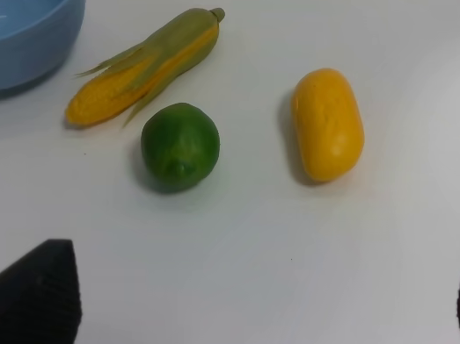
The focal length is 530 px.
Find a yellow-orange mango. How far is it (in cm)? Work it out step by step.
Pixel: (328, 125)
Opposite edges: (295, 133), (359, 116)
Span in pixels = sqrt((359 - 295)^2 + (133 - 116)^2) = 66 px
Actual span: about 5.8 cm
Depth = focal length * actual span / span in pixels = 530 * 5.8 / 66 = 46.6 cm
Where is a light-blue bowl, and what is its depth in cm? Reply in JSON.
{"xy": [18, 10], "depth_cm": 57.0}
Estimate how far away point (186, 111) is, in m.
0.431
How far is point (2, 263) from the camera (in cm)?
41.4
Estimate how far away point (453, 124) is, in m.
0.500
